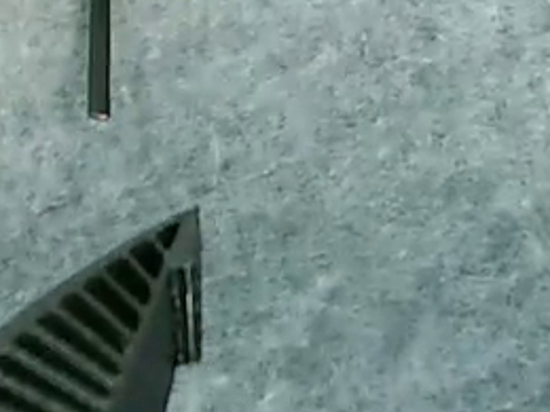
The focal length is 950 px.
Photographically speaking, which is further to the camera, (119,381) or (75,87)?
(75,87)

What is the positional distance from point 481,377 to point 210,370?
0.194 feet

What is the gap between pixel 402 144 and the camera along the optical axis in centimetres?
21.6

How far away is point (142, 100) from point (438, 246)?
7.9 cm

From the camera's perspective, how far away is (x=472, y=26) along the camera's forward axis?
21.5 centimetres

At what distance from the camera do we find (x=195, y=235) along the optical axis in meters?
0.132

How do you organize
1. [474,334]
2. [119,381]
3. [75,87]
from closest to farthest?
1. [119,381]
2. [474,334]
3. [75,87]

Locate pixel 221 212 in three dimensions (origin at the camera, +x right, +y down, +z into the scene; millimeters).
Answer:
(-13, 1, 224)

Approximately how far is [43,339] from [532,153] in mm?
133

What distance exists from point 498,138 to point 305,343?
62 millimetres

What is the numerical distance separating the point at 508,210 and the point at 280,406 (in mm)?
66

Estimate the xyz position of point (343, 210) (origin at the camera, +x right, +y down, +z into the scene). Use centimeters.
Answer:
(1.6, 0.1, 21.7)

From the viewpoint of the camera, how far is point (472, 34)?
0.706 ft

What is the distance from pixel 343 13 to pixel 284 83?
2.2 centimetres

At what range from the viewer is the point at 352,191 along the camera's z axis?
217mm

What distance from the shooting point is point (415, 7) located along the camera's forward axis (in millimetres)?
219

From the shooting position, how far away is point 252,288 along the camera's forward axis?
0.722ft

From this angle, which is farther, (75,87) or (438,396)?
(75,87)

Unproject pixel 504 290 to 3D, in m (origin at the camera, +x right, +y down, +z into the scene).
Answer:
(0.049, 0.018, 0.208)

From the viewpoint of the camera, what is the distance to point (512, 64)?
0.696 ft

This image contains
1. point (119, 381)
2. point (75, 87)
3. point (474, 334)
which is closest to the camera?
point (119, 381)

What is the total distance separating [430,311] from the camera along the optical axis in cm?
21.1

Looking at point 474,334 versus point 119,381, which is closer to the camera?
point 119,381
